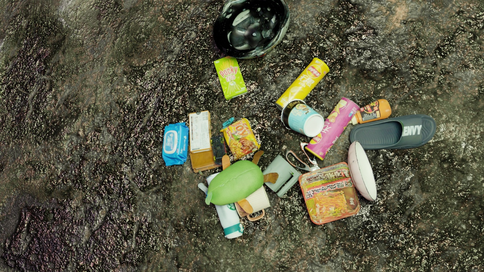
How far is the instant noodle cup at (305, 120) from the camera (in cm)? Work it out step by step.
Edges: (285, 106), (319, 132)
Actual size ≈ 14.2 cm
Apparent size = √((319 − 285)² + (132 − 106)²) = 43 px
Focal length ≈ 350 px
Depth = focal length × actual size / apparent size = 350 × 14.2 / 43 = 115.6 cm
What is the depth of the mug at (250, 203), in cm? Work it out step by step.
Edges: (239, 215), (268, 197)
Actual size ≈ 11.5 cm
Apparent size = √((268 − 239)² + (215 − 197)²) = 34 px
Depth = focal length × actual size / apparent size = 350 × 11.5 / 34 = 118.4 cm
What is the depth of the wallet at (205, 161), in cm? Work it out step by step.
Edges: (191, 163), (220, 163)
Actual size ≈ 10.5 cm
Apparent size = 220 − 191 = 29 px
Depth = focal length × actual size / apparent size = 350 × 10.5 / 29 = 126.7 cm
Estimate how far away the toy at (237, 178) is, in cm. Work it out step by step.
Edges: (210, 182), (275, 182)
Actual size ≈ 21.3 cm
Apparent size = 275 − 210 = 65 px
Depth = focal length × actual size / apparent size = 350 × 21.3 / 65 = 114.7 cm
